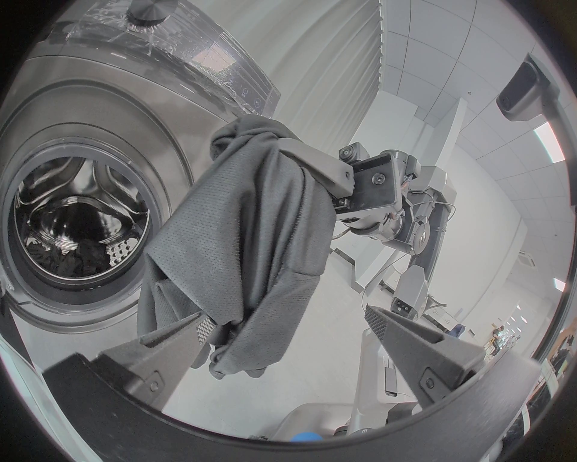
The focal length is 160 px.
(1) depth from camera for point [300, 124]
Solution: The estimated depth of point [300, 124] from the camera is 1019 mm.
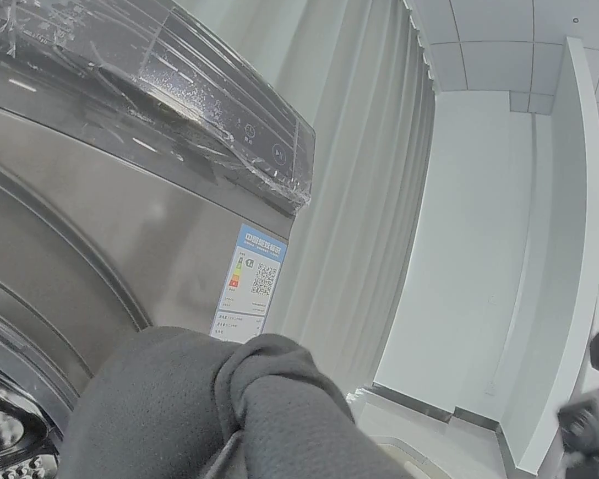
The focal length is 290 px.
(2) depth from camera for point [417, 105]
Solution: The estimated depth of point [417, 105] from the camera is 2061 mm.
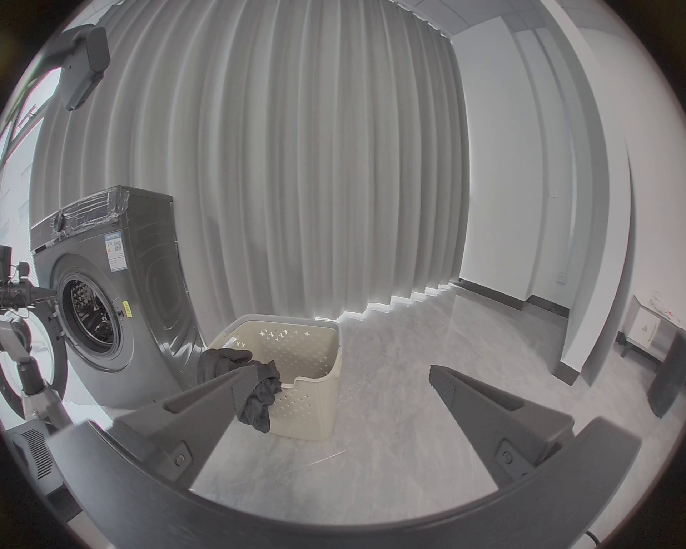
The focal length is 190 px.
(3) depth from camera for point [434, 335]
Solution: The estimated depth of point [434, 335] from the camera is 1048 mm.
